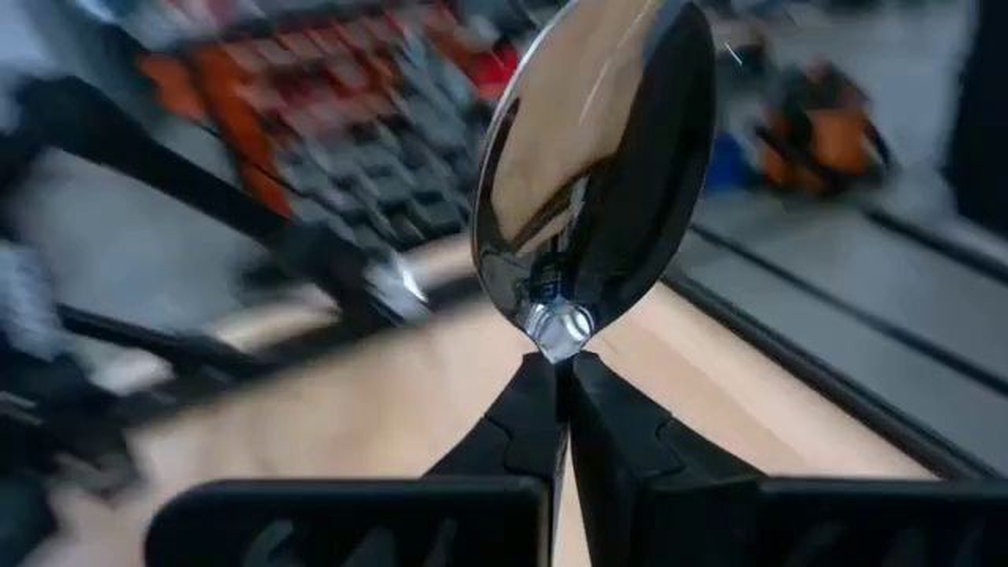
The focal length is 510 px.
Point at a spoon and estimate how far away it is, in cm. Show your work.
Location: (596, 147)
Edges: (489, 133), (691, 209)
Span in the image = √((691 - 489)² + (209 - 133)²) = 216 px
True span ≈ 4.5 cm
Distance from the camera = focal length × true span / span in the image = 510 × 4.5 / 216 = 10.6 cm
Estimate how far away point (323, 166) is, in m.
2.12
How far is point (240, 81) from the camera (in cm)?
197.0
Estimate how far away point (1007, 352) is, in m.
1.54
